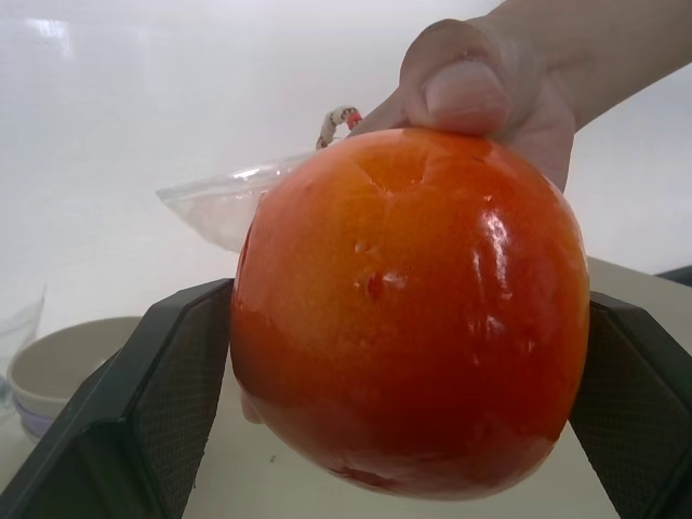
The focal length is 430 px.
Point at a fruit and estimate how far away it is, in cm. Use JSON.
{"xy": [411, 314], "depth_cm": 6.4}
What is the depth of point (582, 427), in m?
0.084
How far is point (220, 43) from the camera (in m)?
0.495
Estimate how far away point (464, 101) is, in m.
0.086
